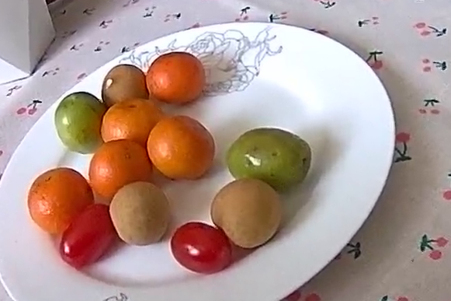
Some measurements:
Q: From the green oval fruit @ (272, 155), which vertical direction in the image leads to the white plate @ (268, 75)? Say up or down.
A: up
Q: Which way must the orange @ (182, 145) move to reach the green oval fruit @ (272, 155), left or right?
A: right
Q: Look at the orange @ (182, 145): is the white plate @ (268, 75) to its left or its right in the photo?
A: right
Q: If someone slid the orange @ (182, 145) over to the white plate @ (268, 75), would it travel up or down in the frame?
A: up
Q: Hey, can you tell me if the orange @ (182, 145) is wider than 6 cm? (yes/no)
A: No.
